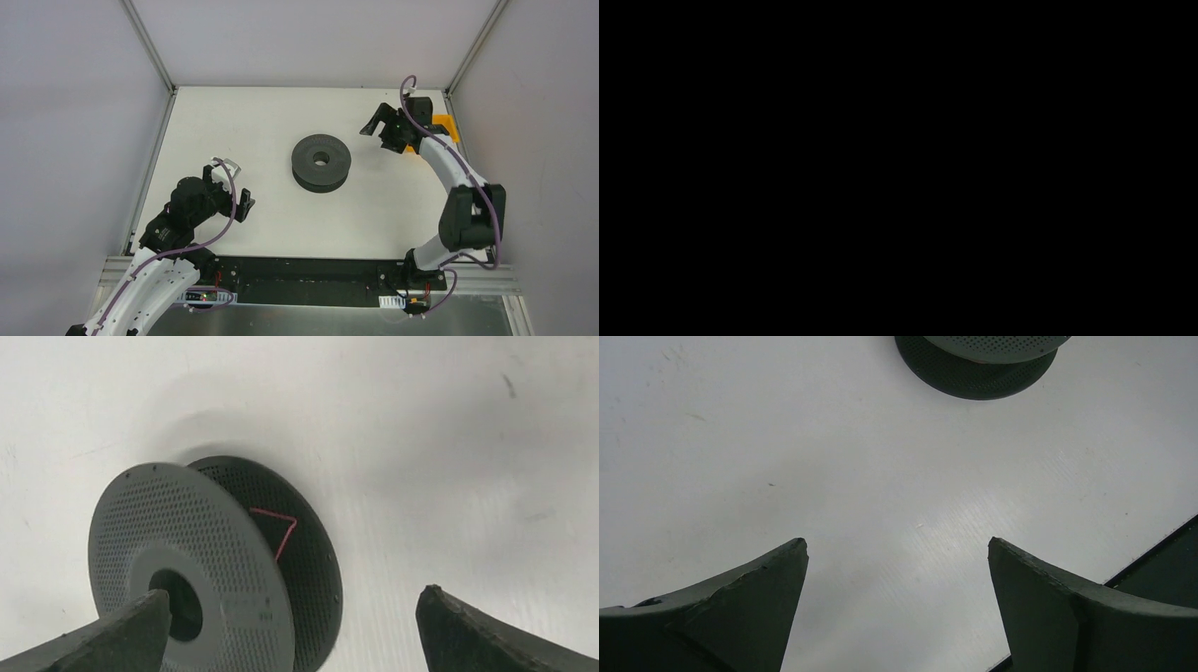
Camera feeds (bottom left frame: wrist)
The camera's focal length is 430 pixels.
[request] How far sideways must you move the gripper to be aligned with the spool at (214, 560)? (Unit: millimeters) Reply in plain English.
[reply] Close to 51 mm left.
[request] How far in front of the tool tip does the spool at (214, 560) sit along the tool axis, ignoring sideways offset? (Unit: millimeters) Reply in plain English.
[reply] I'd say 80 mm.
